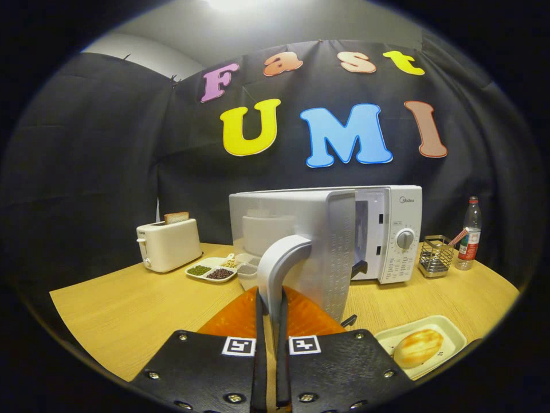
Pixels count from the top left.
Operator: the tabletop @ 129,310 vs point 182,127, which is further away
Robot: point 182,127
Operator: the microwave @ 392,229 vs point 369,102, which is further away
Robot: point 369,102
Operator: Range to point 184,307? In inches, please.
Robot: approx. 12 in
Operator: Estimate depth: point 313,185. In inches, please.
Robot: approx. 27 in
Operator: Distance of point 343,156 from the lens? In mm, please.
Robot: approx. 643 mm
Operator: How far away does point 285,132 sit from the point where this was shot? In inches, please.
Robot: approx. 28 in
